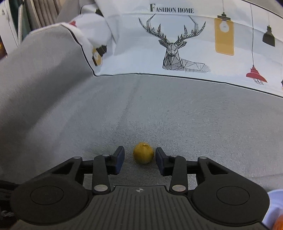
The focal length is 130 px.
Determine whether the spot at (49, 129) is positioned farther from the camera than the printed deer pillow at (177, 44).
no

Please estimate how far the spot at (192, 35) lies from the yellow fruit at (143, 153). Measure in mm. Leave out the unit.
344

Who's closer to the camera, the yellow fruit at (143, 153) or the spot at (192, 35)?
yellow fruit at (143, 153)

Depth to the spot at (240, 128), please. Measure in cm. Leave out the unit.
17.2

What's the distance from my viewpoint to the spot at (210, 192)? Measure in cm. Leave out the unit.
4.9

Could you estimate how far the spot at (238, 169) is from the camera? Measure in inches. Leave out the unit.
5.3

